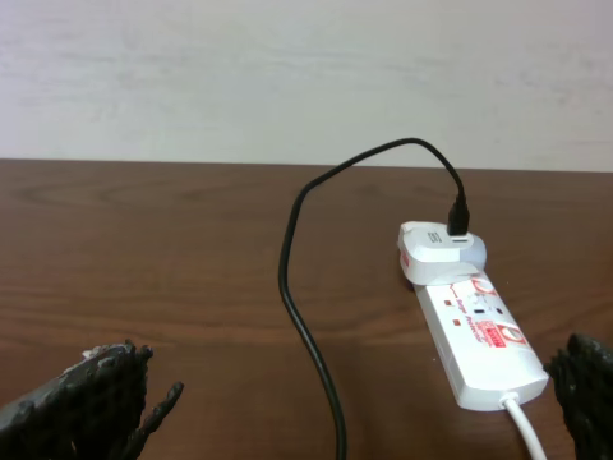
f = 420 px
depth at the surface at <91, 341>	0.328 m
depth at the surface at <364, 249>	0.436 m
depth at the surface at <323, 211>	0.506 m
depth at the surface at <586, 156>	0.618 m
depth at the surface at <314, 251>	0.433 m
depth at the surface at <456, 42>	0.532 m
